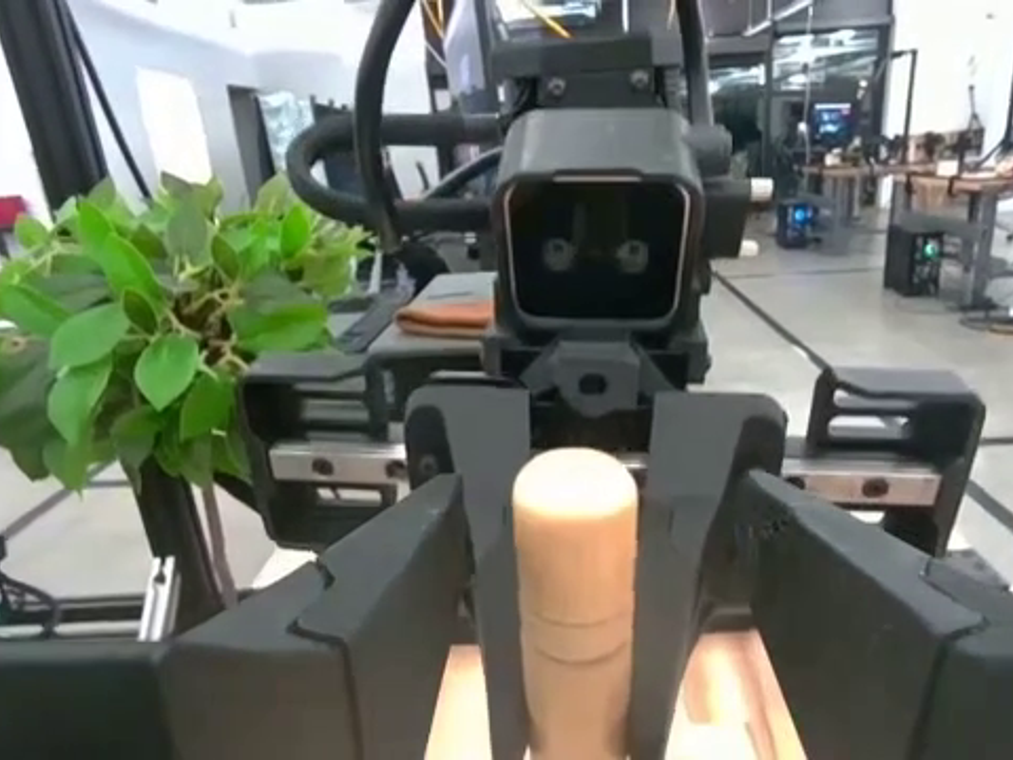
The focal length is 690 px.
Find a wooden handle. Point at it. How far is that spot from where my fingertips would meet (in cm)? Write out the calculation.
Where the fingertips would meet: at (606, 500), depth ~ 10.9 cm
Wooden handle: at (577, 497), depth ~ 8.6 cm
Ahead = object depth - fingertip depth = 8.6 - 10.9 = -2.3 cm
Right of the fingertips ~ -0.6 cm
Down from the fingertips ~ -0.4 cm
Distance = sqrt(ahead**2 + right**2 + down**2) = sqrt((-2.3)**2 + (-0.6)**2 + (-0.4)**2) = 2.4 cm
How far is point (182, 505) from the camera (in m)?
0.583
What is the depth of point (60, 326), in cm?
31.6
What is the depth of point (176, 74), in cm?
507.7
